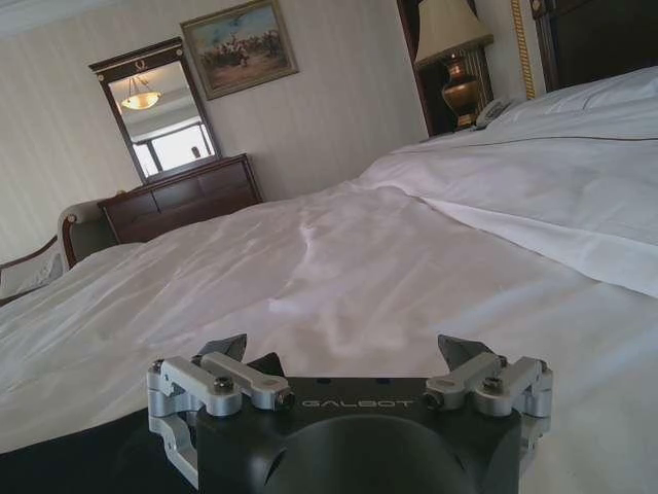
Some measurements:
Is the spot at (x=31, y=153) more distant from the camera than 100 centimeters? yes
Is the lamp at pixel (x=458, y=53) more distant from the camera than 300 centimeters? no
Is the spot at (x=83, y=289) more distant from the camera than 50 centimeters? yes
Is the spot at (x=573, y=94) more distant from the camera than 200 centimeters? no
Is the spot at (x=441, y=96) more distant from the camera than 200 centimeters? yes
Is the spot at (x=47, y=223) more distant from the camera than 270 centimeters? yes
